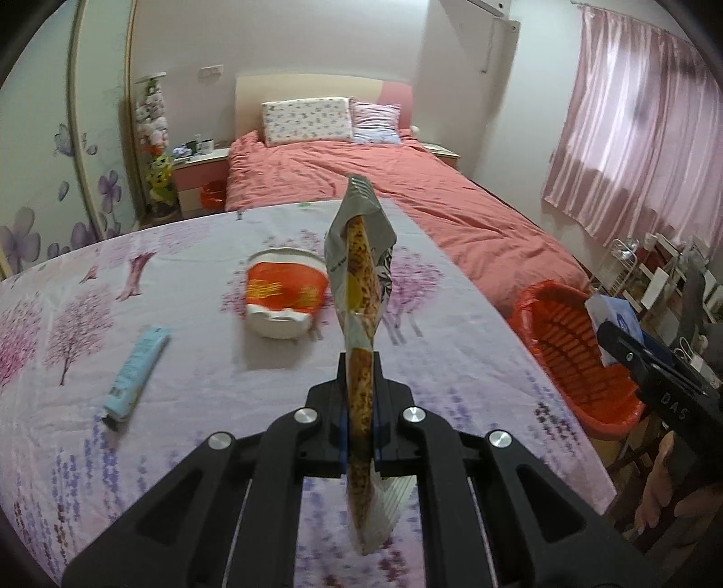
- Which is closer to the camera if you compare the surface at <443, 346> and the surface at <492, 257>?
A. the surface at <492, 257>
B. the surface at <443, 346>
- B
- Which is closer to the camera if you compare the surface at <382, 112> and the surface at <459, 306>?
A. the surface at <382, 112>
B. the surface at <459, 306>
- B
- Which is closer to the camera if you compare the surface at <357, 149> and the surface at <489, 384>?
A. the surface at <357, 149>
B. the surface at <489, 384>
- B
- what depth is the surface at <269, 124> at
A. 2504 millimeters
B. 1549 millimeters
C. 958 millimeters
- B
